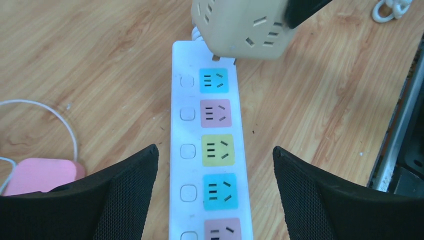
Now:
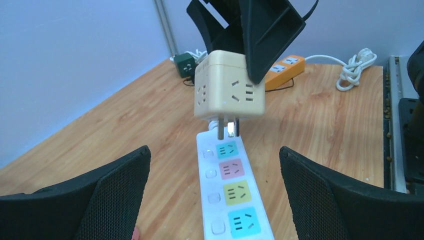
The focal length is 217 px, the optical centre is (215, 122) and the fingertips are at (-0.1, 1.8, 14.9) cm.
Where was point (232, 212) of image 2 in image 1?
[208, 176]
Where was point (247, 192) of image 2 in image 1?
[230, 153]
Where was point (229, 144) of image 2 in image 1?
[218, 72]
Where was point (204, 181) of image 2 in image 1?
[177, 123]
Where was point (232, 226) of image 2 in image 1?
[205, 194]
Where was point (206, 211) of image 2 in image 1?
[176, 168]
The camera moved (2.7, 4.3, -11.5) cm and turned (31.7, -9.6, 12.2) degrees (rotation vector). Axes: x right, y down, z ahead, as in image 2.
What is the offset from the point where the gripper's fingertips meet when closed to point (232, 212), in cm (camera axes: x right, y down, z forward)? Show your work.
Same point in image 1: (208, 176)
Lens distortion: small
With the camera's turn undone = (208, 176) rotated by (-31.7, 9.6, -12.2) degrees = (283, 341)
Parallax in y = 341 - 212 = 129 px
Pixels from centre = 341 - 122 = 219 px
Depth = (focal length × move down - pixels from centre × move ahead) / parallax = (217 × 4.3 - 219 × (-11.5)) / 129 = (933.1 - (-2518.5)) / 129 = 3451.6 / 129 = 26.8 cm
Right of the camera ≈ 2.0 cm
Down from the camera ≈ 11.2 cm
From the fingertips = (right, down, depth) - fingertips = (2.0, 11.2, 26.8) - (-0.1, 1.8, 14.9) = (2.1, 9.4, 11.9) cm
Is that point where the fingertips would close? no
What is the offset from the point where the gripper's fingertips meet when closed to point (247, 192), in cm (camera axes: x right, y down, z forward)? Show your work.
Same point in image 1: (230, 153)
Lens distortion: small
With the camera's turn undone = (230, 153) rotated by (-31.7, 9.6, -12.2) degrees = (302, 295)
Parallax in y = 295 - 192 = 103 px
Pixels from centre = 295 - 122 = 173 px
Depth = (focal length × move down - pixels from centre × move ahead) / parallax = (217 × 4.3 - 173 × (-11.5)) / 103 = (933.1 - (-1989.5)) / 103 = 2922.6 / 103 = 28.4 cm
Right of the camera ≈ 4.1 cm
Down from the camera ≈ 9.3 cm
From the fingertips = (right, down, depth) - fingertips = (4.1, 9.3, 28.4) - (-0.1, 1.8, 14.9) = (4.2, 7.5, 13.5) cm
Is that point where the fingertips would close? no
